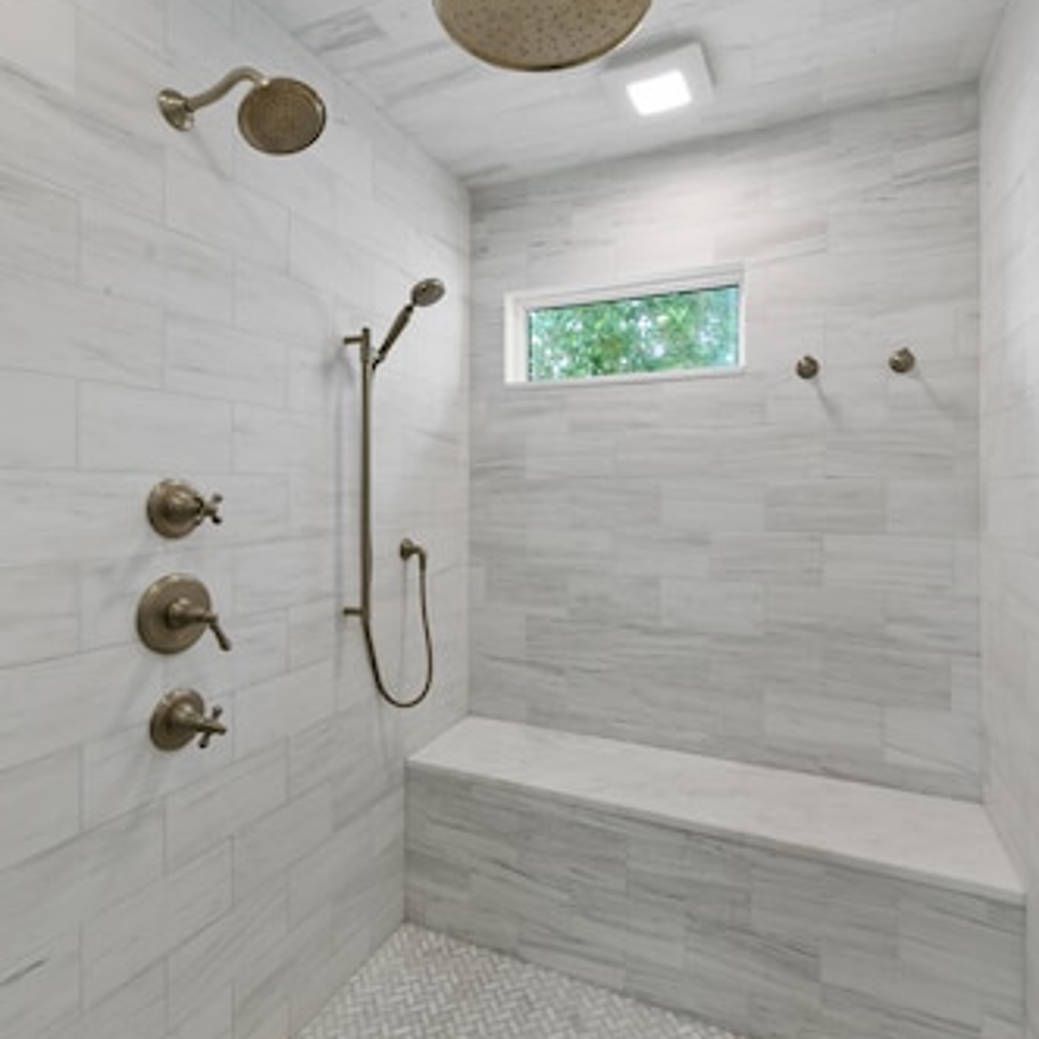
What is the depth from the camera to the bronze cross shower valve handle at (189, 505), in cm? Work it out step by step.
Opposite edges: (144, 509), (221, 509)
Real span across the view ≈ 14.1 cm
Span in the image = 221 − 144 = 77 px
Focal length ≈ 680 px
Depth = focal length × real span ÷ span in the image = 680 × 14.1 ÷ 77 = 124.5 cm
